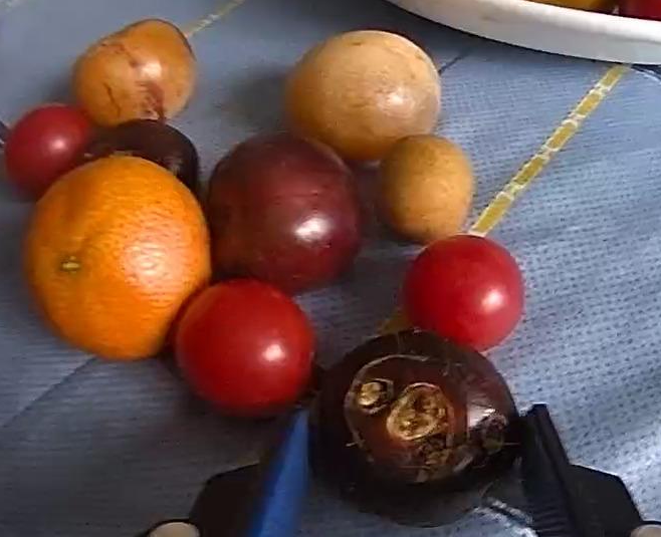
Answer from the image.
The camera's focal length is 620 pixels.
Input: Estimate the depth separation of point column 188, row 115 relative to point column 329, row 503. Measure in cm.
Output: 8.7 centimetres
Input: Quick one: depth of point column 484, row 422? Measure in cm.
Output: 11.2 centimetres
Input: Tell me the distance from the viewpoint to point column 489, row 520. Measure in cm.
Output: 11.8 centimetres
